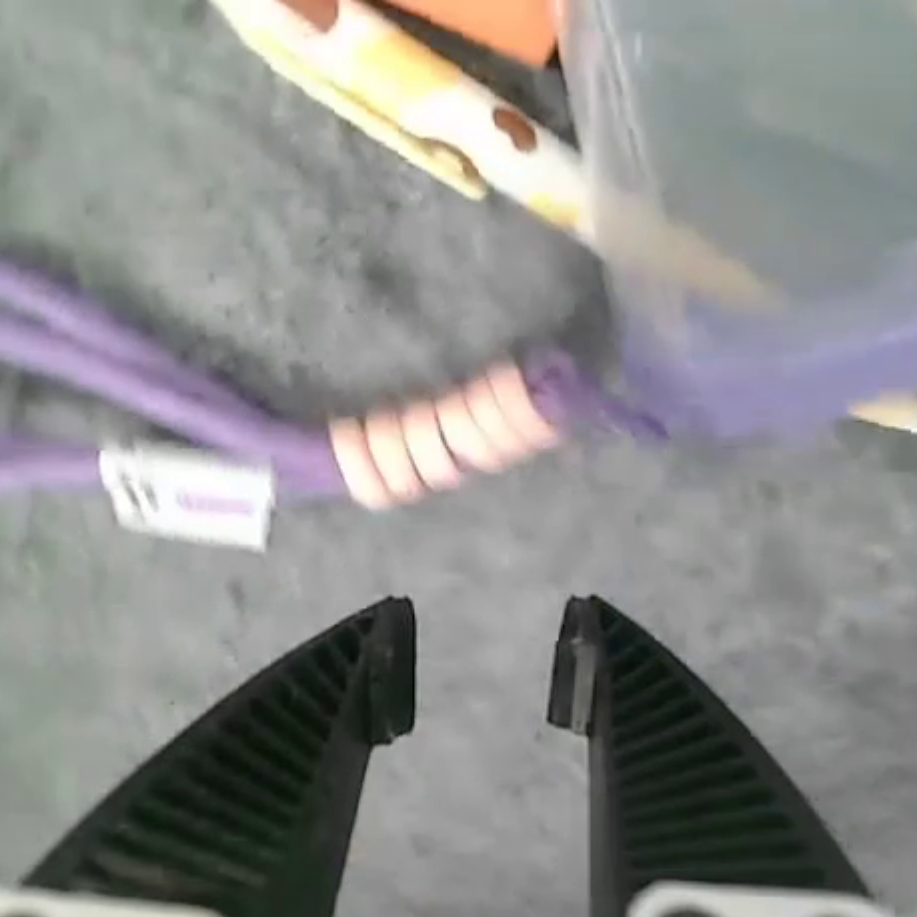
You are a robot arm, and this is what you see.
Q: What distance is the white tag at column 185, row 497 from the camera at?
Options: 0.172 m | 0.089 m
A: 0.172 m
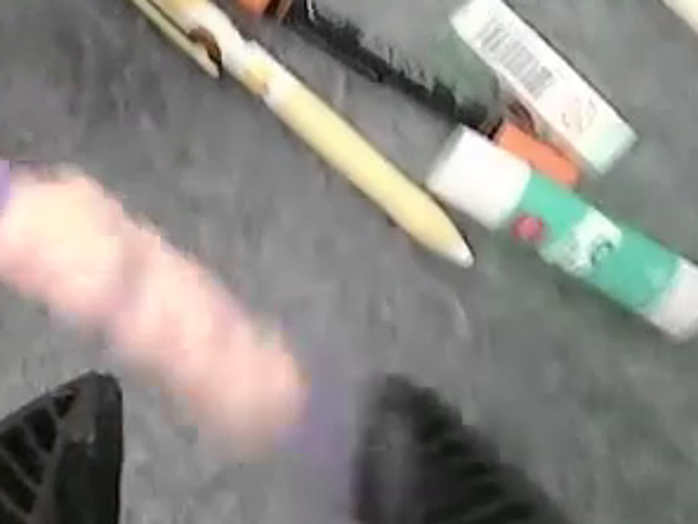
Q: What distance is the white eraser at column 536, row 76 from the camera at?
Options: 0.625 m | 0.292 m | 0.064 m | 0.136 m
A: 0.292 m
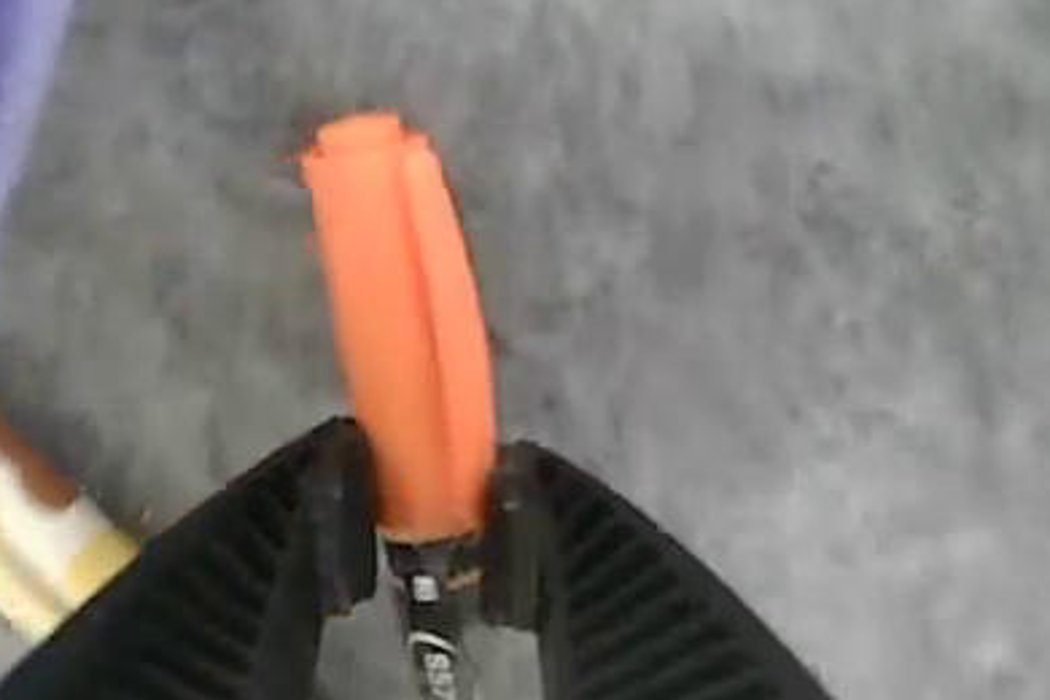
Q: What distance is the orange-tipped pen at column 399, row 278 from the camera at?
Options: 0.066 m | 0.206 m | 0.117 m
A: 0.117 m
